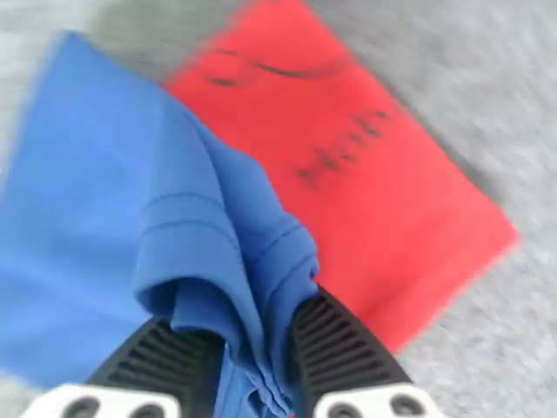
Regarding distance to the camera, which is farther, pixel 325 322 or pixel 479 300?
pixel 479 300

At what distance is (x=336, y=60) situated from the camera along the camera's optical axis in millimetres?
184

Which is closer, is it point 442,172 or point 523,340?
point 442,172

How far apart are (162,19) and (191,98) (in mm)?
45

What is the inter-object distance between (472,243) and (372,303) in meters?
0.056

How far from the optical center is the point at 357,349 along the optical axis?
0.090 metres

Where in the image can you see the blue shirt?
(105, 217)

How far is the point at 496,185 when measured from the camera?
0.657 ft

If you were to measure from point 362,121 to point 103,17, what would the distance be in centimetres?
13.7

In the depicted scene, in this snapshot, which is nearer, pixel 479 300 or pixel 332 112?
pixel 332 112

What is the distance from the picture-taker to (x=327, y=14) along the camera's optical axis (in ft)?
0.628

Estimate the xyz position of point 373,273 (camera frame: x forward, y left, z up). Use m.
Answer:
(0.188, -0.042, -0.031)

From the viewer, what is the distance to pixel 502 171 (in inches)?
7.87

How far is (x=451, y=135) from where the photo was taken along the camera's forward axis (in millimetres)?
198

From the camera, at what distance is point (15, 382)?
0.724 feet

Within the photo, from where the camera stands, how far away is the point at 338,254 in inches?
7.40

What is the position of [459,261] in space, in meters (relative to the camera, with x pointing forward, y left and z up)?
(0.188, -0.083, -0.025)

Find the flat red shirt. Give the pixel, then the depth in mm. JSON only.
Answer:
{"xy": [365, 175], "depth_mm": 186}

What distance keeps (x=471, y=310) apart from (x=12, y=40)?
27.4 cm
